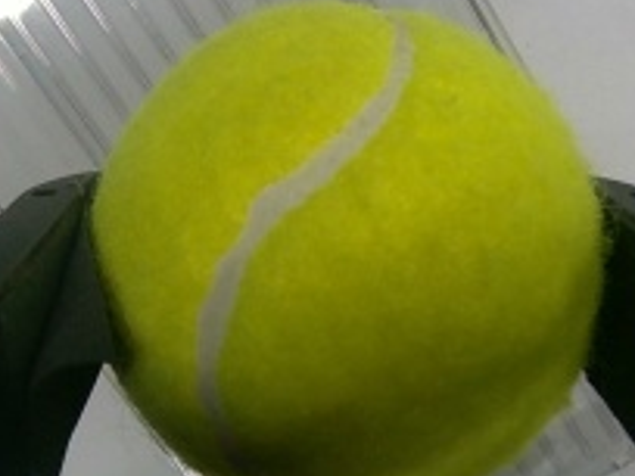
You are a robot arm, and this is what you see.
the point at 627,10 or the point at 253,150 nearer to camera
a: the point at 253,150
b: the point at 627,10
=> a: the point at 253,150
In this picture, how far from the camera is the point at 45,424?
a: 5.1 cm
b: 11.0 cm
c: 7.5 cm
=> c: 7.5 cm
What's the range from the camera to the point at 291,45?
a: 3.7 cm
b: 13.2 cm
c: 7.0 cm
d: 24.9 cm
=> c: 7.0 cm
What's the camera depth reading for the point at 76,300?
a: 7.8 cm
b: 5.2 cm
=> a: 7.8 cm
